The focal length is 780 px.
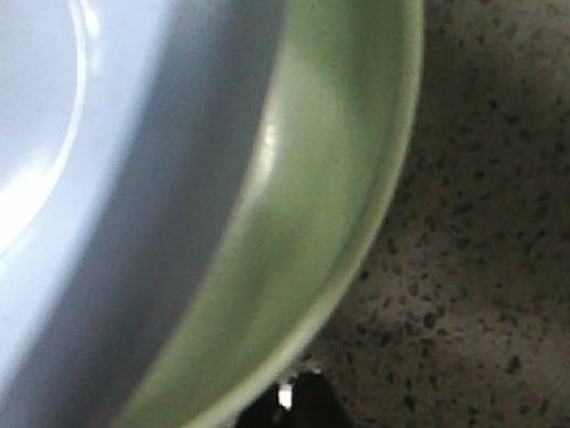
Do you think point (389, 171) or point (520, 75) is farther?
point (520, 75)

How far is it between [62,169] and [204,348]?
0.040 m

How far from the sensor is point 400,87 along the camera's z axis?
0.361 ft

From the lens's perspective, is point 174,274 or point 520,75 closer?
point 174,274

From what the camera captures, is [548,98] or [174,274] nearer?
[174,274]

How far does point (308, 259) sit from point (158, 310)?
3.0cm

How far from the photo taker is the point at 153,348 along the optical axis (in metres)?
0.114

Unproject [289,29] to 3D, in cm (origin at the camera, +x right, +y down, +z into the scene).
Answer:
(0.1, -3.5, 14.8)

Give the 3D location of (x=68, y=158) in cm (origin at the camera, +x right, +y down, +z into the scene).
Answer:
(-3.4, -0.9, 12.2)

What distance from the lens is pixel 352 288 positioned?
0.156 meters

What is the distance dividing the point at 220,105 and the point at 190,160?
1.2 centimetres

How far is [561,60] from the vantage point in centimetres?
15.3

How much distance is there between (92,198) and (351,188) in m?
0.041

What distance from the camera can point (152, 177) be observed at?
108 millimetres

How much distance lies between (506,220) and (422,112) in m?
0.027

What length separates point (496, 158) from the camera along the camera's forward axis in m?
0.154

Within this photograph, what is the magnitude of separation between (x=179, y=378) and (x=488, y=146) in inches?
2.94

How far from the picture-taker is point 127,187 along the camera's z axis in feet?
0.363

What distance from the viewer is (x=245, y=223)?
5.90 inches

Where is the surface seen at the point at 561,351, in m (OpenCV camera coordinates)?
(0.052, 0.026, 0.147)

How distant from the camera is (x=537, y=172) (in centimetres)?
15.2
